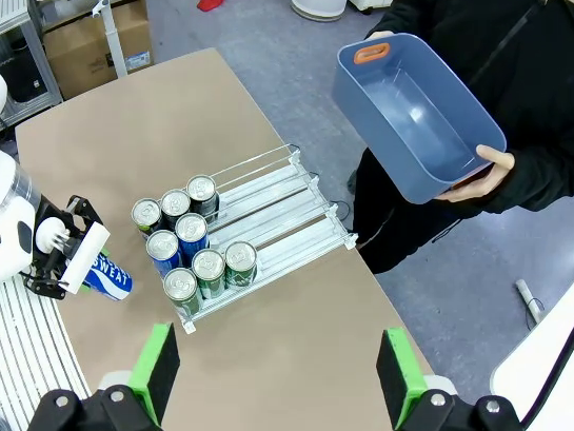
**Question:** Point 166,170 and point 217,27: which is further from the camera?
**Answer:** point 217,27

**Question:** From the camera's viewpoint, is point 162,141 closer in than point 434,348? Return a boolean.
**Answer:** true

**Question:** Straight-line distance, point 79,85 to point 166,170? (Unit: m)
**Answer:** 1.54

**Question:** How much distance separates the camera from point 154,2? (Unit: m)
**Answer:** 2.39

**Question:** From where this photo was taken, how far away is point 79,85? (Unit: m)
**Answer:** 1.86

**Question:** What's the depth of point 329,195 in this frame? (Unit: m)
**Answer:** 1.88

**Question:** In three-dimensional space, how far apart are point 217,27 and point 162,141? (Unit: m)
**Answer:** 1.83

